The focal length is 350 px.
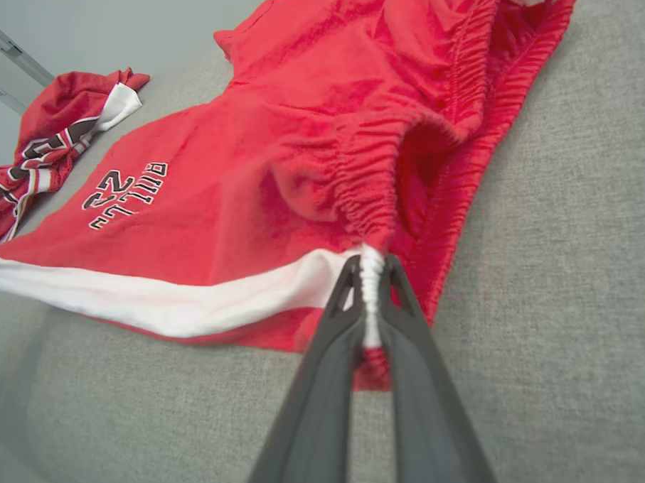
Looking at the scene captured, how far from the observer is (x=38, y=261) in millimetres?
226

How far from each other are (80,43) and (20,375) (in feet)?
2.951

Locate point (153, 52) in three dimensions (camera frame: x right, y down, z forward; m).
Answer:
(-0.389, -0.439, 0.840)

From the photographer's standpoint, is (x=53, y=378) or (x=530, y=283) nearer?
(x=530, y=283)

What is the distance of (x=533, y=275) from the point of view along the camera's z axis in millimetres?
108

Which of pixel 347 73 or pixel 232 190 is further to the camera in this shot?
pixel 347 73

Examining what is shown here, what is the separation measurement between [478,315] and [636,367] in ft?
0.144

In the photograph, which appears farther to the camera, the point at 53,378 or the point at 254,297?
the point at 53,378

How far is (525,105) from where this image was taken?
138mm

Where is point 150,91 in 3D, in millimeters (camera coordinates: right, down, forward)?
(-203, -178, 433)

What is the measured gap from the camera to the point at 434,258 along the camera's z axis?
12.1 cm

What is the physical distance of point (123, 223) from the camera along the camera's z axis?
0.207 metres

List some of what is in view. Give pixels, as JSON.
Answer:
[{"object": "elastic", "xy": [369, 266]}]

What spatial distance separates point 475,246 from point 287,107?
120 mm

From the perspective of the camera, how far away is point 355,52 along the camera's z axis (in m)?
0.192

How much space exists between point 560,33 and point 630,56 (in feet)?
0.095

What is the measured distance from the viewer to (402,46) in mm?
164

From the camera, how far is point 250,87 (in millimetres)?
243
